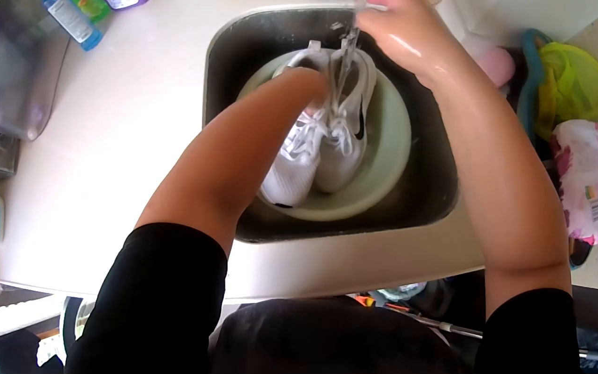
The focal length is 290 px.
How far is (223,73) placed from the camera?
0.50 metres

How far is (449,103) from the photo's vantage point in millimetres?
188

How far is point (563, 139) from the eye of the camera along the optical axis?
0.921ft

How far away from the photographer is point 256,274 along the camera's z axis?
36.8 centimetres

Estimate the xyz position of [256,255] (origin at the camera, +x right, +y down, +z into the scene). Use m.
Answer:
(-0.057, 0.090, 0.373)

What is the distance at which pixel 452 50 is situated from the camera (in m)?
0.17

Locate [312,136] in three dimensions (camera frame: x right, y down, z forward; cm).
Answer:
(2.2, -8.3, 47.5)

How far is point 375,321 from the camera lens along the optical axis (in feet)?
0.78

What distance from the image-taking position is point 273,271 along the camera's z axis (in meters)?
0.37

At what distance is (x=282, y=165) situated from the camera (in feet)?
1.54

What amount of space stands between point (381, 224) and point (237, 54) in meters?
0.43

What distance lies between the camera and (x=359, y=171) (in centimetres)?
55.9

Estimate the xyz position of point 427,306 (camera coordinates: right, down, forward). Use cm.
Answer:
(48.1, 45.5, 95.6)

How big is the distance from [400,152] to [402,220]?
0.449ft
